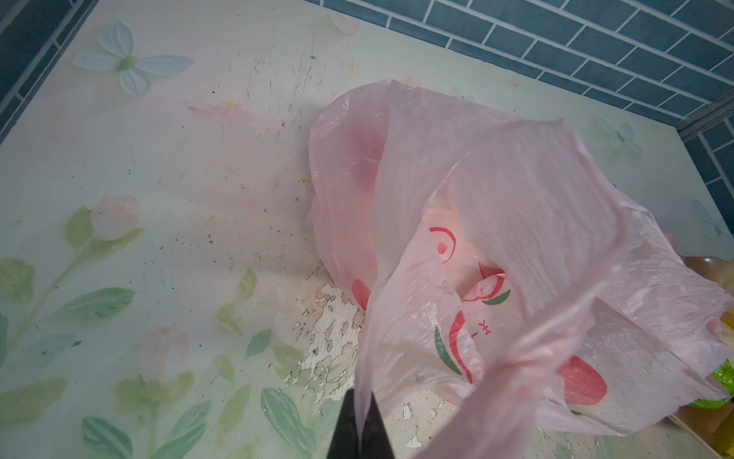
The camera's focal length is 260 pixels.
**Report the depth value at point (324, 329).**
26.1 cm.

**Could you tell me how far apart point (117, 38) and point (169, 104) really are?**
11.4 cm.

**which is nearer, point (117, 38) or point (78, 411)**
Point (78, 411).

